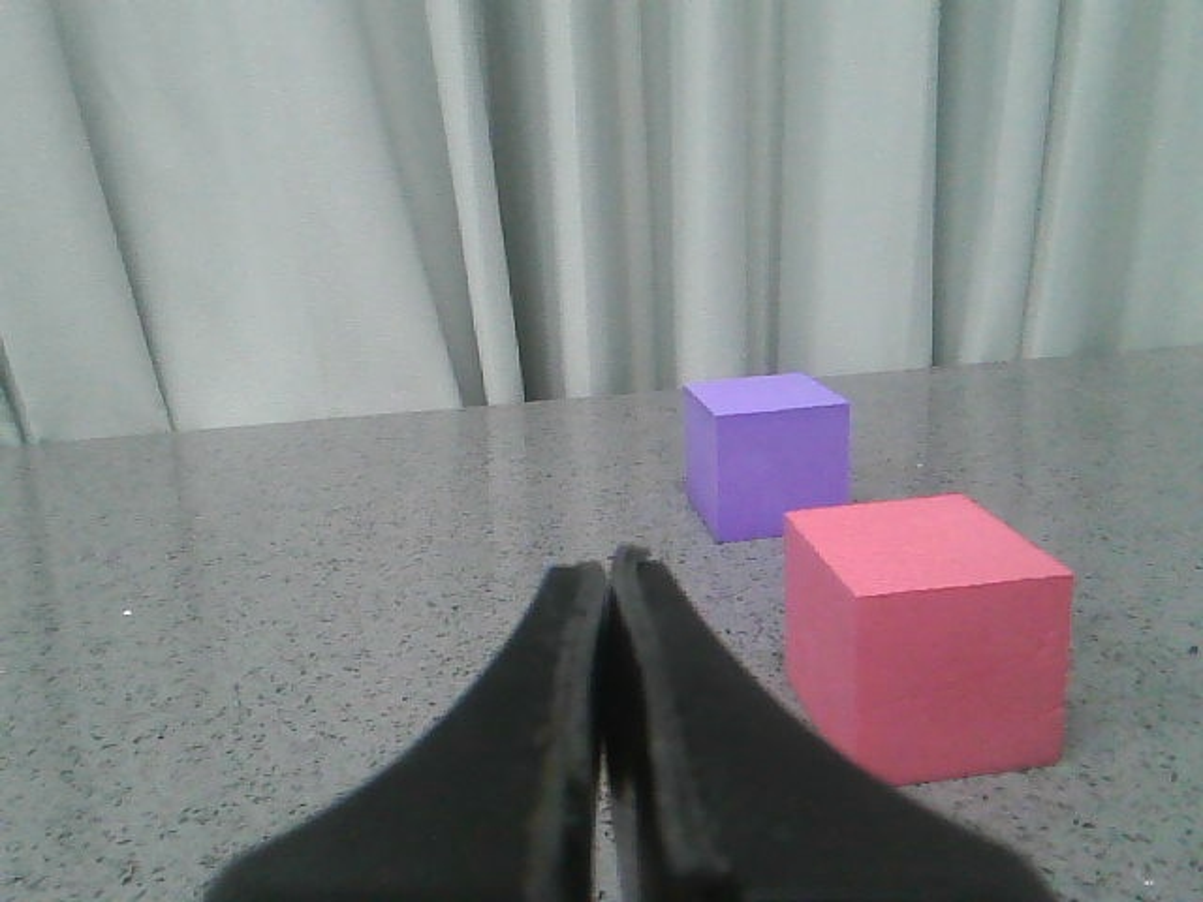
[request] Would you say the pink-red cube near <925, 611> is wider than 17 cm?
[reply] no
